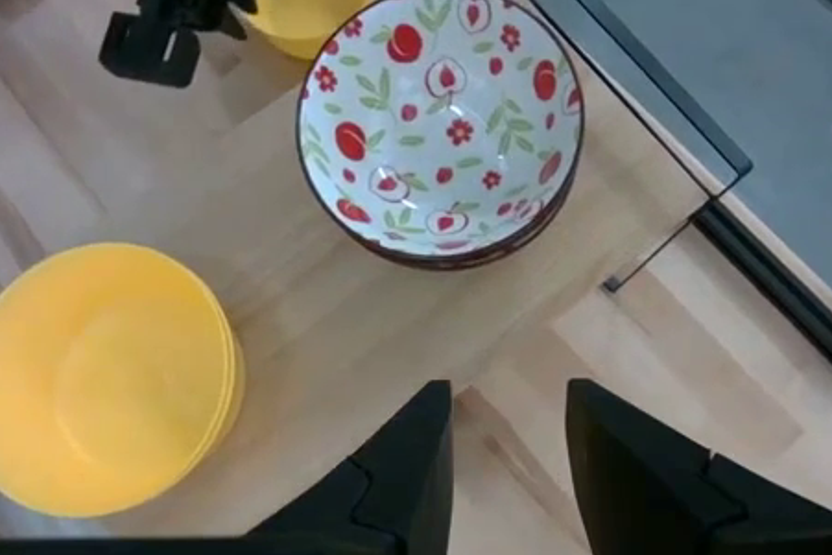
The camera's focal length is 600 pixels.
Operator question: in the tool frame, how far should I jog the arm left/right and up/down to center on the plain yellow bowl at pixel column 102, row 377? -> In gripper coordinates, pointing the fingers straight at the plain yellow bowl at pixel column 102, row 377 calls for a shift of 19.0 centimetres left and 7.8 centimetres down.
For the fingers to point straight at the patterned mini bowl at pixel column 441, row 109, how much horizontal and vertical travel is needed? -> The alignment correction needed for the patterned mini bowl at pixel column 441, row 109 in the gripper's frame is 2.3 centimetres left and 4.5 centimetres up.
